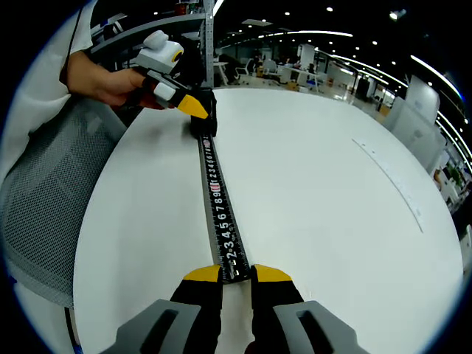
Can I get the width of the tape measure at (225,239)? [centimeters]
2.6 centimeters
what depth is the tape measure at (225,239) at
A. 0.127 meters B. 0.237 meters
A
